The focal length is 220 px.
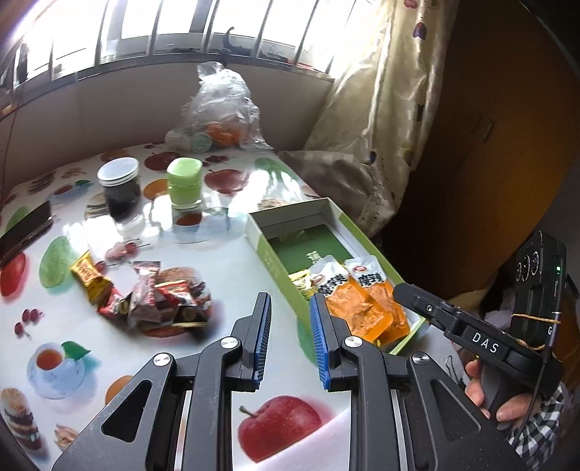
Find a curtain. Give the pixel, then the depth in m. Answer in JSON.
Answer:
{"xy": [361, 153], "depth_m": 0.646}

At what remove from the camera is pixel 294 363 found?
0.207 metres

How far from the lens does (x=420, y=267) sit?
88.0 centimetres

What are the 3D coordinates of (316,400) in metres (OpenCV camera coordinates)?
(0.028, 0.158, 0.183)

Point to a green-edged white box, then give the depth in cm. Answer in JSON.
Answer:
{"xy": [262, 239], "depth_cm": 26.3}

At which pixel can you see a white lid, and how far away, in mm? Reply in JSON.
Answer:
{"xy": [118, 169], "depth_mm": 247}

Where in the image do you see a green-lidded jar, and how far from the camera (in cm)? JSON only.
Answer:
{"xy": [183, 184], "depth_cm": 27.9}

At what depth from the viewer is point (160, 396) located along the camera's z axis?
0.155 ft

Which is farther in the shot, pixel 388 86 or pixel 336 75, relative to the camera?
pixel 336 75

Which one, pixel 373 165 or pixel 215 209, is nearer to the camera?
pixel 215 209

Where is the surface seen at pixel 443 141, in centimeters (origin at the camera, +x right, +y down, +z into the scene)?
(56.4, -36.9, 60.2)

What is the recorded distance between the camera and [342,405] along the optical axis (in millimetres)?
183

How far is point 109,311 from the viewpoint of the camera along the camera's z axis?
0.168m

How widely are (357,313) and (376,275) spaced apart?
7.0 centimetres

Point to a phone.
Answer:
(25, 231)

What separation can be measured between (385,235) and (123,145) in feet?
3.262

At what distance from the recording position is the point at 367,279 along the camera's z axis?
271 millimetres

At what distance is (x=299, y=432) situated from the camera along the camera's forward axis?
0.157m

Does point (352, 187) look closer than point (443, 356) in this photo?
No

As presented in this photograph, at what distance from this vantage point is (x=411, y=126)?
20.29 inches

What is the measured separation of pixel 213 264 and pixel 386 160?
1.876 ft

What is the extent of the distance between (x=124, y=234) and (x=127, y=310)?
129 millimetres
